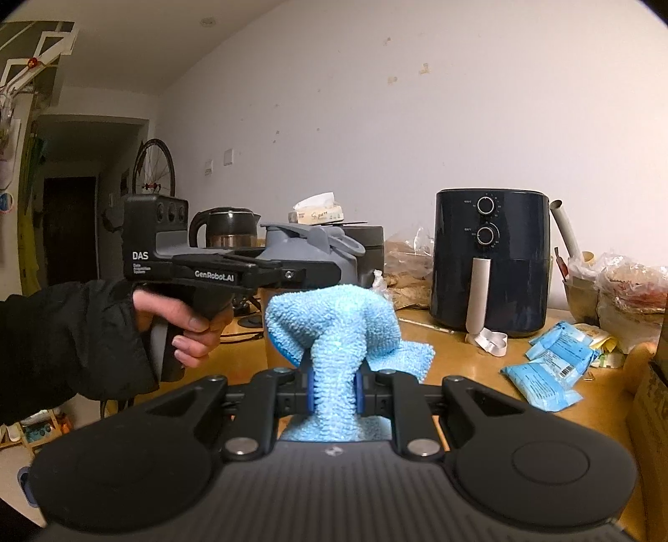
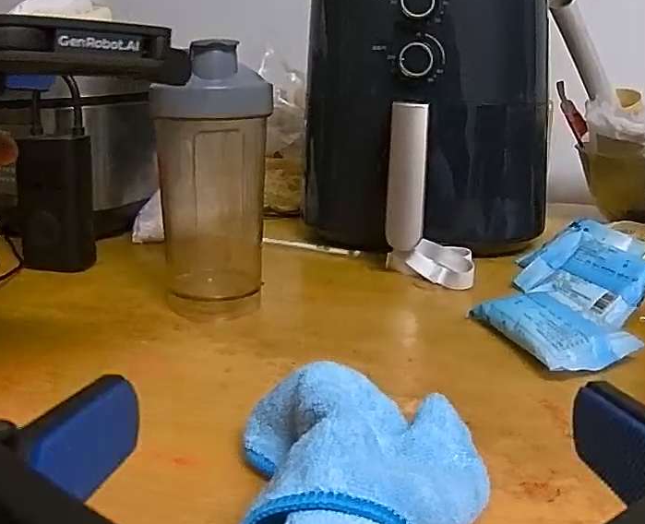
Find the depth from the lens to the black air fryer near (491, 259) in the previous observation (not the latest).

52.7 centimeters

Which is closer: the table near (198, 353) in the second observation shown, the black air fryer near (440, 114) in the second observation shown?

the table

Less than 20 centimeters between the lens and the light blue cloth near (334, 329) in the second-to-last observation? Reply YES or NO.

YES

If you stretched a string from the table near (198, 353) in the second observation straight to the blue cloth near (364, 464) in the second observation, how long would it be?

25.1 centimeters

